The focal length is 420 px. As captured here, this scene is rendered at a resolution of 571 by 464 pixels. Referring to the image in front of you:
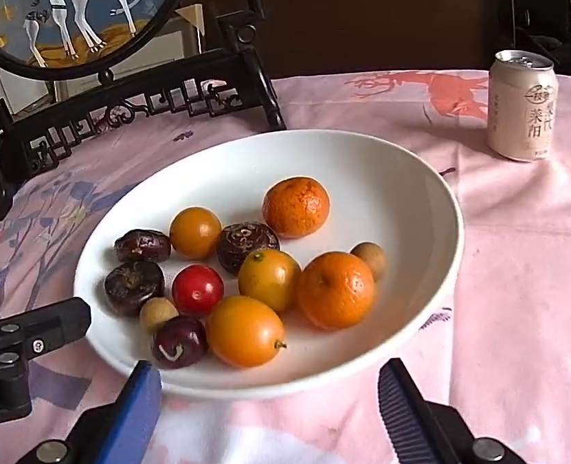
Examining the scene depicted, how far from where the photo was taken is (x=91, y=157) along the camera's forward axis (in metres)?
0.518

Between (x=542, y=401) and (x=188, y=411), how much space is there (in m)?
0.183

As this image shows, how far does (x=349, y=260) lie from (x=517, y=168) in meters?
0.215

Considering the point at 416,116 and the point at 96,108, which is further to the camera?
the point at 96,108

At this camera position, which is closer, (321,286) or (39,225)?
(321,286)

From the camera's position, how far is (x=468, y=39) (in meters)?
0.918

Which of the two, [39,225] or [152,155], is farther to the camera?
[152,155]

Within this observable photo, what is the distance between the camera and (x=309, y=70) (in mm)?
1121

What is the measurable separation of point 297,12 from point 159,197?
91.3 cm

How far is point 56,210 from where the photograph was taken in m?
0.418

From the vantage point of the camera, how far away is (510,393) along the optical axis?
177 mm

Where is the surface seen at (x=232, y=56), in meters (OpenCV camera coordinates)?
(-0.061, -0.208, 0.468)

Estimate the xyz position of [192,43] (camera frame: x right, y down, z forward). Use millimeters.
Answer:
(-270, -559, 1143)

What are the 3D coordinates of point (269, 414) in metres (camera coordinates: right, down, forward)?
(-0.008, 0.091, 0.198)

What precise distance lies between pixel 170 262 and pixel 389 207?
0.530 feet

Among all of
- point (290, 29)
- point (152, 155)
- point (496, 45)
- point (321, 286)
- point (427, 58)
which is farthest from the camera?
point (290, 29)

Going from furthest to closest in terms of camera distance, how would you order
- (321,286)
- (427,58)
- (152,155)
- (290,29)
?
(290,29) → (427,58) → (152,155) → (321,286)

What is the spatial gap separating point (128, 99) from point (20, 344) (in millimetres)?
431

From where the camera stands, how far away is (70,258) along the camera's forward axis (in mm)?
330

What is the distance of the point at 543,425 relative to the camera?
158mm

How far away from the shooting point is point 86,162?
509mm

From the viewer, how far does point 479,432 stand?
16.6 cm

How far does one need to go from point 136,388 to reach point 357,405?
0.132 meters
